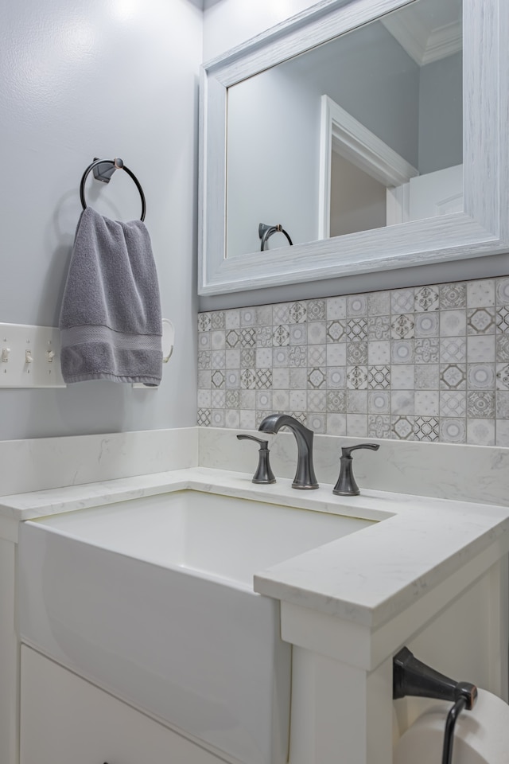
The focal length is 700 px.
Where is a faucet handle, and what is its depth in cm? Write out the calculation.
Pixel: (347, 470)
Edge pixels: (340, 495), (359, 443)
Size in pixels = √((359 − 340)² + (495 − 443)²) = 55 px
True size ≈ 10.7 cm
Depth = focal length × true size ÷ size in pixels = 700 × 10.7 ÷ 55 = 136.2 cm
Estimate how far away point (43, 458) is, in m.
1.384
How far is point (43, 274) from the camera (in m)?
1.390
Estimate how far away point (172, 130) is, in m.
1.666
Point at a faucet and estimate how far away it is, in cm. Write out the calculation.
Pixel: (301, 446)
Edge pixels: (279, 414), (316, 487)
Size in pixels = √((316 − 279)² + (487 − 414)²) = 82 px
True size ≈ 16.6 cm
Depth = focal length × true size ÷ size in pixels = 700 × 16.6 ÷ 82 = 141.7 cm
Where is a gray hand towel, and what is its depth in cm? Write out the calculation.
Pixel: (111, 304)
Edge pixels: (110, 220), (113, 380)
Size in pixels = √((113 − 110)² + (380 − 220)²) = 160 px
True size ≈ 32.3 cm
Depth = focal length × true size ÷ size in pixels = 700 × 32.3 ÷ 160 = 141.3 cm
